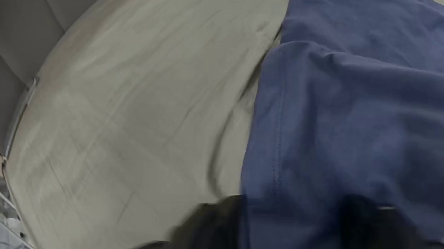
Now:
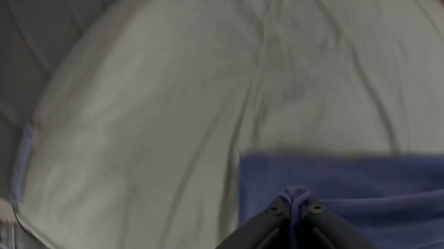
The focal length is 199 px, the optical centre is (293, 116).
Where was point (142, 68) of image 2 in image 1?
[146, 14]
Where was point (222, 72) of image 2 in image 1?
[241, 20]
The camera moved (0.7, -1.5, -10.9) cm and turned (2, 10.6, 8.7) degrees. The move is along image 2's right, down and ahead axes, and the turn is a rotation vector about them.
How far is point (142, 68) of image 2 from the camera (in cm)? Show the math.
Match in image 1: (146, 14)
Lens distortion: too large to triangulate
Depth ≈ 27.0 cm
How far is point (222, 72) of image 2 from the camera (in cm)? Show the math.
Match in image 1: (241, 20)
Lens distortion: too large to triangulate
Depth ≈ 28.0 cm
